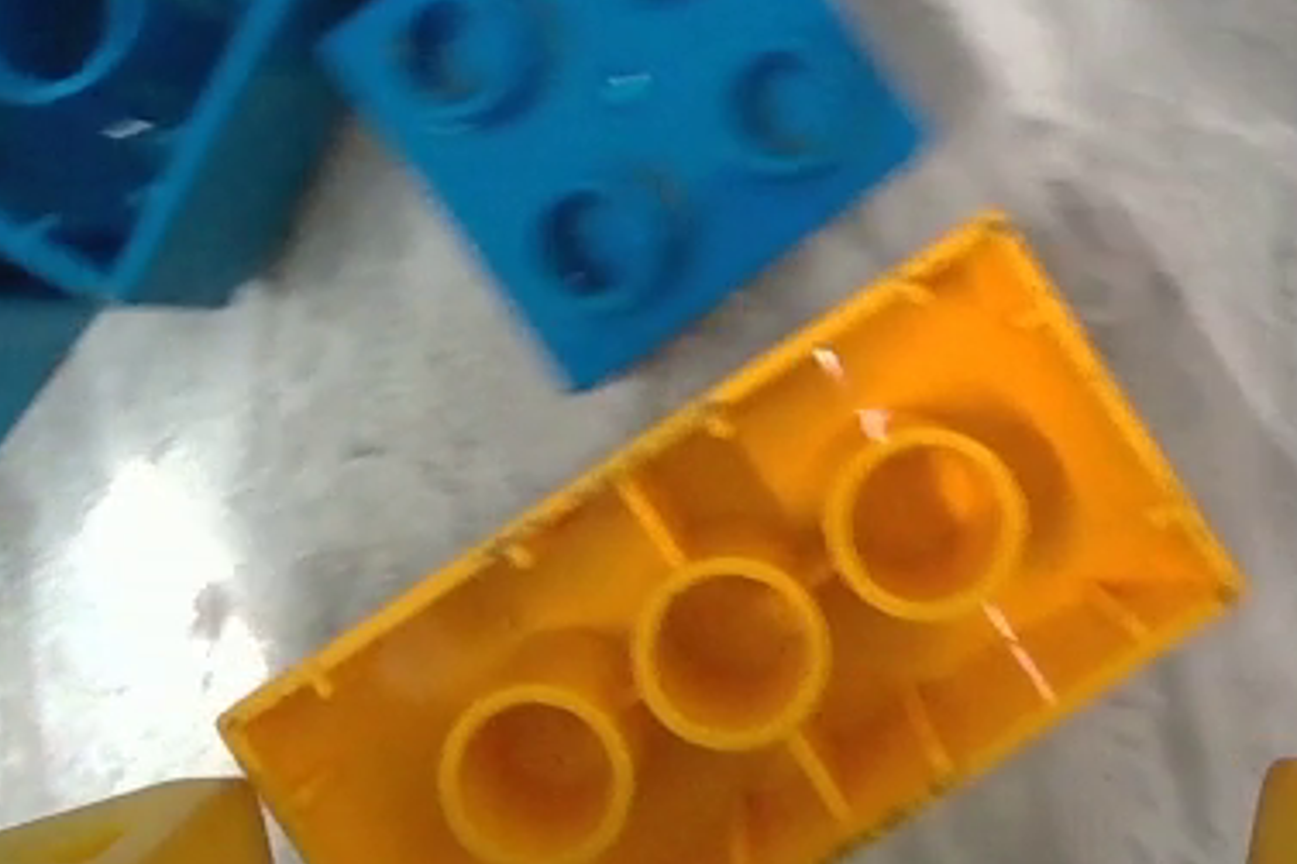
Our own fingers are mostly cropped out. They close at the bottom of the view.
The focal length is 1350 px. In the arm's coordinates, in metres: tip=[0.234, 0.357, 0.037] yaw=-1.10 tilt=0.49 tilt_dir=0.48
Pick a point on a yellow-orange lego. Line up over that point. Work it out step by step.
Yellow-orange lego: at (916, 535)
Spot straight below the gripper: (763, 837)
Gap right in the picture ≈ 0.010 m
Gap up in the picture ≈ 0.020 m
Picture right, in the arm's axes = (cos(yaw), sin(yaw)) = (cos(-1.10), sin(-1.10)) = (0.454, -0.891)
Picture up, in the arm's axes = (-sin(yaw), cos(yaw)) = (0.891, 0.454)
Move = gap right × picture right + gap up × picture up = 0.010 × (0.454, -0.891) + 0.020 × (0.891, 0.454) = (0.022, 0.000) m
Target = tip + move = (0.234, 0.357) + (0.022, 0.000) = (0.256, 0.357) m
Length of the move = √(0.022² + 0.000²) = 0.022 m
Lined up to begin with (within 0.02 m)? 0.022 ≥ 0.02, so no
